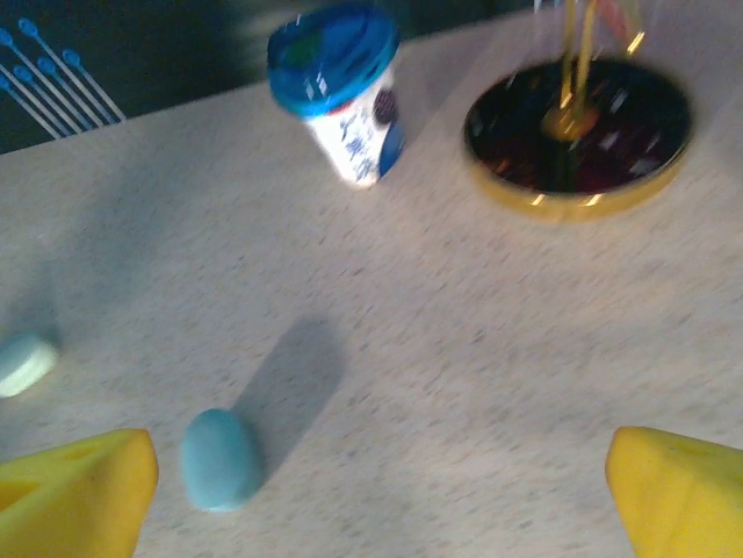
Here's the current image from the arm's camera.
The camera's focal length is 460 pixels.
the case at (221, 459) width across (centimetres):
4.7
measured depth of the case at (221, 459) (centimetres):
25.9
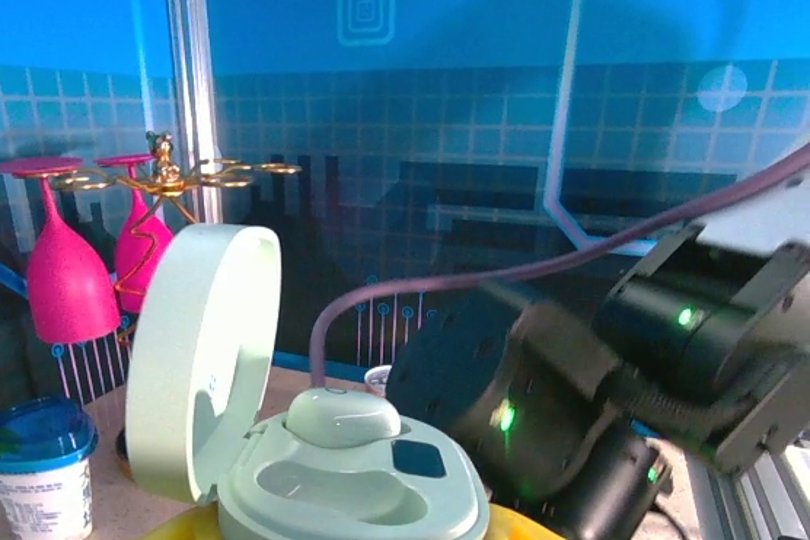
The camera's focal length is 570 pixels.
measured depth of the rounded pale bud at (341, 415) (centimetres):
9.2
